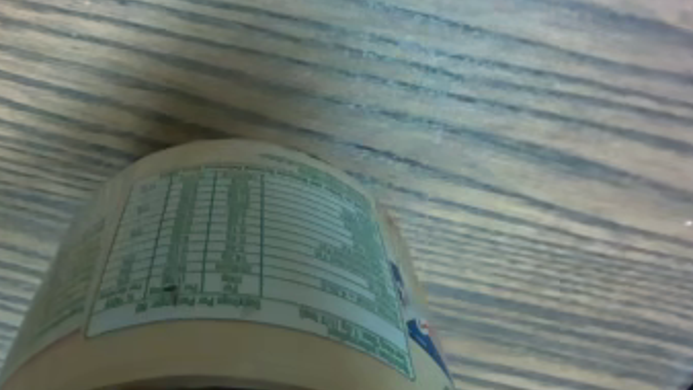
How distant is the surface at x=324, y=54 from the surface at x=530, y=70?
~4.4 cm.
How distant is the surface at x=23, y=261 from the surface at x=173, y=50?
~6.0 cm.
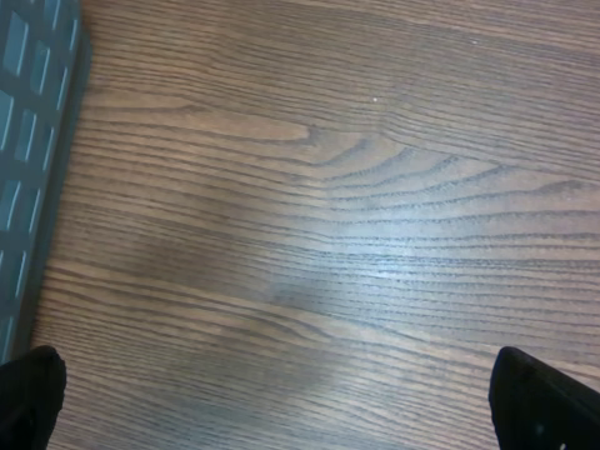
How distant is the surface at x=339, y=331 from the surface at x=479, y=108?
~18.3 cm.
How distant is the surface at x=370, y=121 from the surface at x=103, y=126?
~18.8 cm.
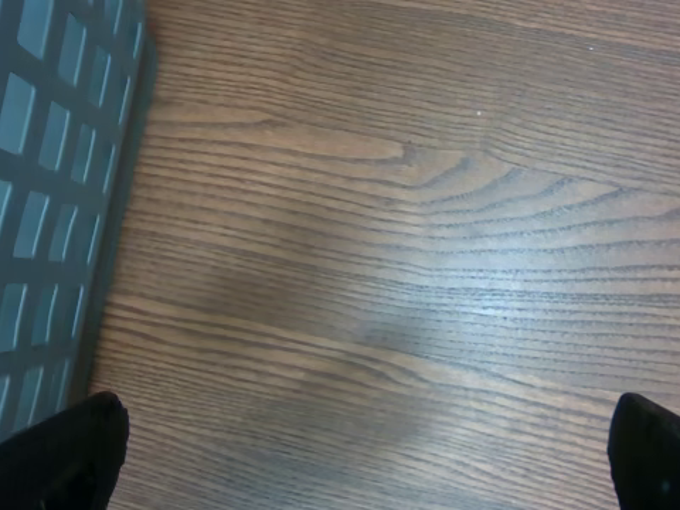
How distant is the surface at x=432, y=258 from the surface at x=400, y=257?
~1.9 cm.
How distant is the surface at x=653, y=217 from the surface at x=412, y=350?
~16.6 cm.
